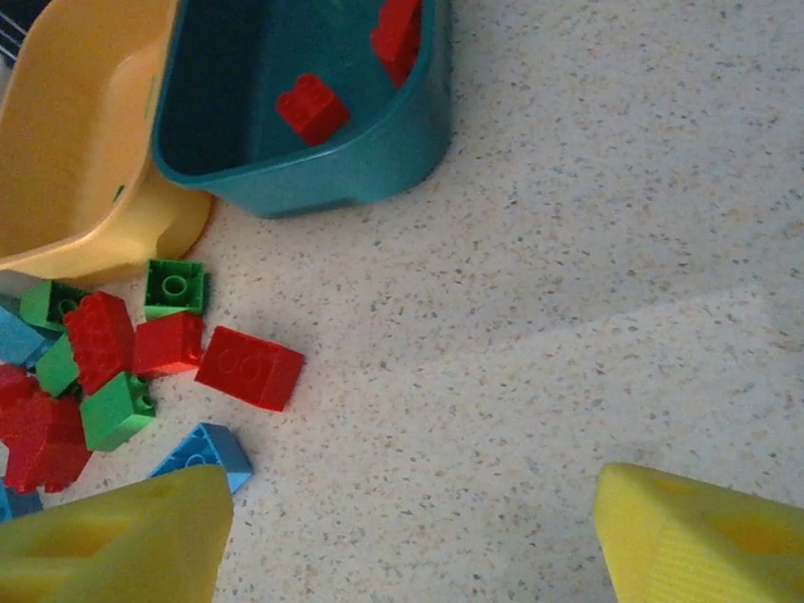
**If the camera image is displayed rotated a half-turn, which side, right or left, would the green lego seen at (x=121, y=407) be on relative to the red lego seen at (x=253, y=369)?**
right

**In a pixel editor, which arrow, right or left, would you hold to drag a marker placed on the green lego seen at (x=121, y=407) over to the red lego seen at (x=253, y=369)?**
right

